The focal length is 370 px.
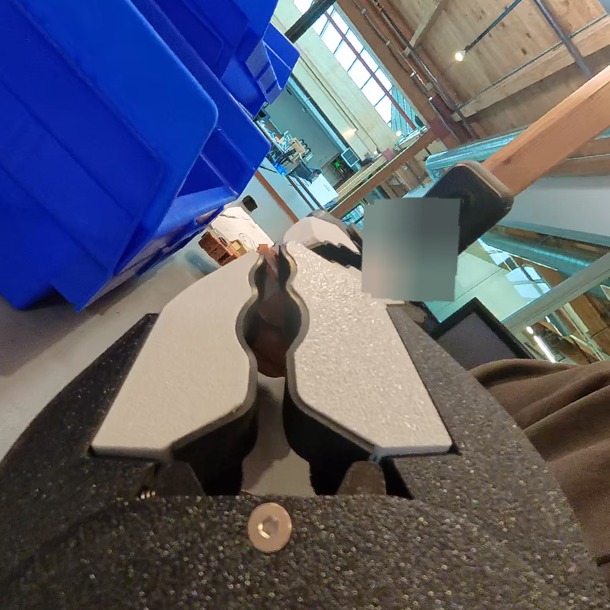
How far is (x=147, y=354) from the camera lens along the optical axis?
80mm

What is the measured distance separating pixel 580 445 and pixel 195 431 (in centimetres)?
35.6

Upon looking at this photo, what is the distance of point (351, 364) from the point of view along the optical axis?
8.2cm

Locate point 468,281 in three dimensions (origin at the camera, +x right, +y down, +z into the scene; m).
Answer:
(1.770, -0.279, 4.195)

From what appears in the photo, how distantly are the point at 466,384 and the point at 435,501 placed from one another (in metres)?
0.027

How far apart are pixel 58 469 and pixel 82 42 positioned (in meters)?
0.129

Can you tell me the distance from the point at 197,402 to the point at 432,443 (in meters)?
0.043

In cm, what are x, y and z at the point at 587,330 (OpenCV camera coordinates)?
(310.9, 25.7, 442.9)

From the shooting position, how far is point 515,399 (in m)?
0.386

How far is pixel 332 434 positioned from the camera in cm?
6.9

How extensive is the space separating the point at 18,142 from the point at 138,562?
5.81 inches

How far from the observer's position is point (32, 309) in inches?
6.47

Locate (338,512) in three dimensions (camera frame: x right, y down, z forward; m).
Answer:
(0.004, 0.029, 0.054)

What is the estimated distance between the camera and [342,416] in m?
0.071

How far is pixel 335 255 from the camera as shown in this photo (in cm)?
19.5

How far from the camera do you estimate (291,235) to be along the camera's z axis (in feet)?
0.550

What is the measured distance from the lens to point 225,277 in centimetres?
10.6
